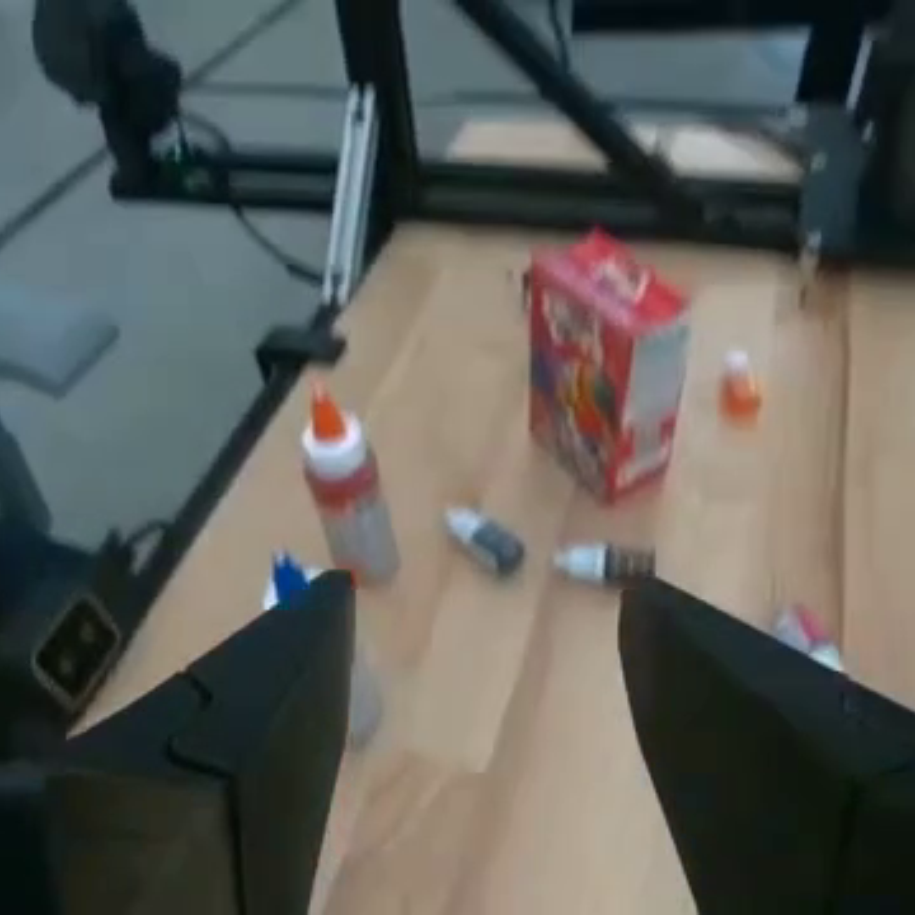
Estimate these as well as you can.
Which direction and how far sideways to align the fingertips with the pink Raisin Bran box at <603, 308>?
69 mm to the right

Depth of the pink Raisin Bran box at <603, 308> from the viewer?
372 mm

